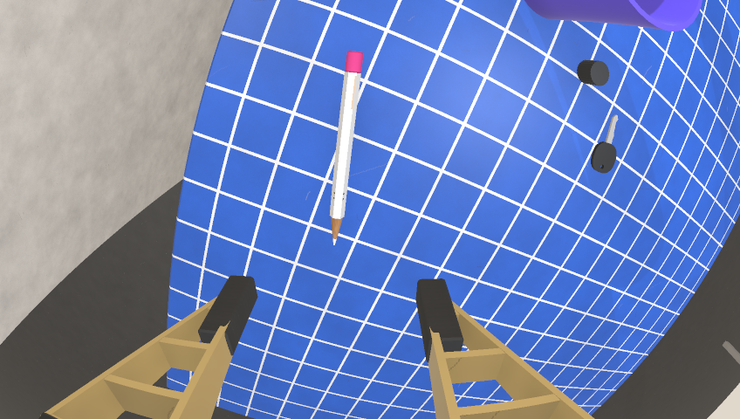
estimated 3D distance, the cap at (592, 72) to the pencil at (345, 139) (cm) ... 19.0
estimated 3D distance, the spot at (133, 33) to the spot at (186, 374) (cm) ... 48.3
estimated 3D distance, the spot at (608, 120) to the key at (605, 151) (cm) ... 2.7
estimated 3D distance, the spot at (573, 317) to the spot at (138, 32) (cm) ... 70.1
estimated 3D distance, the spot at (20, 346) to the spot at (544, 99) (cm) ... 255.1
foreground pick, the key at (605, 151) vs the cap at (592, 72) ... cap
